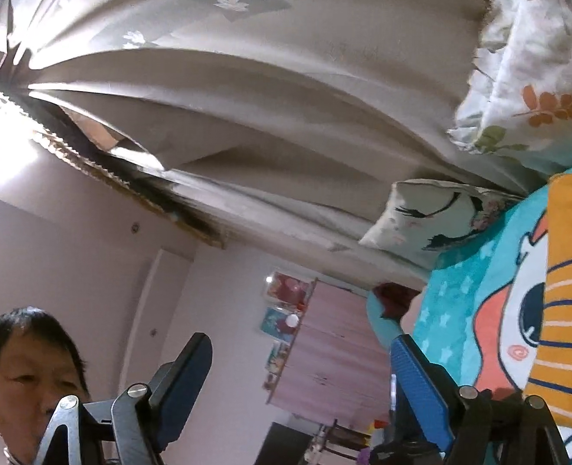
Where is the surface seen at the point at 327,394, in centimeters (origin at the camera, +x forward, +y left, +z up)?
(199.5, -35.4, -140.7)

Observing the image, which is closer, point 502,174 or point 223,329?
point 502,174

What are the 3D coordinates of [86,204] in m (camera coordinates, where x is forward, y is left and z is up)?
(2.132, 2.010, 0.340)

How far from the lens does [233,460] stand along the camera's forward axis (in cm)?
257.1

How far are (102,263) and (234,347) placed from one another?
191.2 centimetres

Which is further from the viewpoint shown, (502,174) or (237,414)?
(237,414)

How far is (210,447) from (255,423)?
91.5 cm

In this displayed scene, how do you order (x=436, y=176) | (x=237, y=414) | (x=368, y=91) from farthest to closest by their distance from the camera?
(x=237, y=414) → (x=436, y=176) → (x=368, y=91)

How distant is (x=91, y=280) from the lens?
2.317 metres

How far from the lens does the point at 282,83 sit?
0.444 m

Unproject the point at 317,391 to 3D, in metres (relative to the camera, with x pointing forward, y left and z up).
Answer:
(2.027, -0.267, -1.389)

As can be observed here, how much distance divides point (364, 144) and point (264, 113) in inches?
8.41

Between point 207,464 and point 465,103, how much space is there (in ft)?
14.630

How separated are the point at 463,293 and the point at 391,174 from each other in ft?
1.046

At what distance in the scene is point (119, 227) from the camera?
8.437 ft

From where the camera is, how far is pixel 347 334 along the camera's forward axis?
6.890 ft

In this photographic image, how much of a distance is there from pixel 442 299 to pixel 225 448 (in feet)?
11.909

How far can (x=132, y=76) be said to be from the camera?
1.590ft

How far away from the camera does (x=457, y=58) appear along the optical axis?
0.773 ft

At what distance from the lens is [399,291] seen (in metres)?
1.484

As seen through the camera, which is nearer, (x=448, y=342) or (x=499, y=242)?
(x=499, y=242)

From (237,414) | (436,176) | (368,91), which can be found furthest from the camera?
(237,414)

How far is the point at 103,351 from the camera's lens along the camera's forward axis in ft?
8.208
